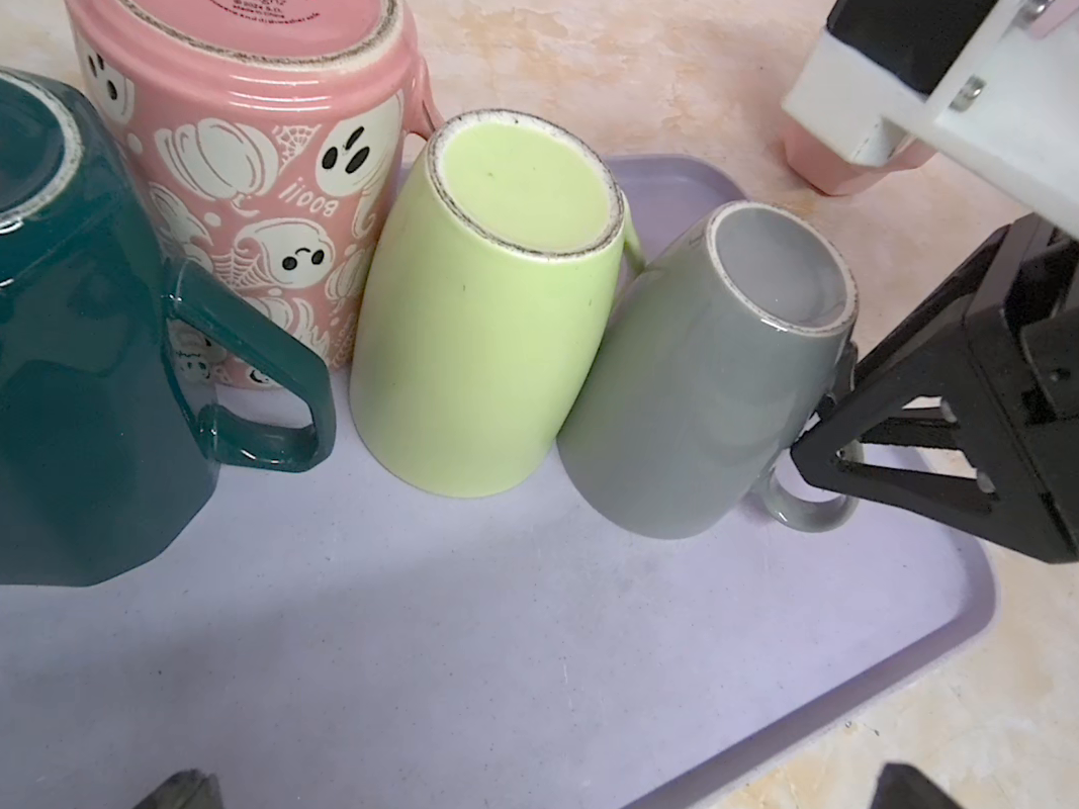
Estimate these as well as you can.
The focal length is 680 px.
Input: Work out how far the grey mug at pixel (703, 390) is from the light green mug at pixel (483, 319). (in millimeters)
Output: Approx. 69 millimeters.
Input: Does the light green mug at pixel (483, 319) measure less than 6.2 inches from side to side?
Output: Yes.
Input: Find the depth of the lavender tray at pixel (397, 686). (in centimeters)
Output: Approx. 20.9 centimeters.
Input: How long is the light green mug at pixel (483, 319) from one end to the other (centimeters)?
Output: Approx. 11.9 centimeters.
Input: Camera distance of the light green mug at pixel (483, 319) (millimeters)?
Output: Approx. 185 millimeters.
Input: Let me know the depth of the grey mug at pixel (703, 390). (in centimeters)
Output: Approx. 20.4 centimeters.
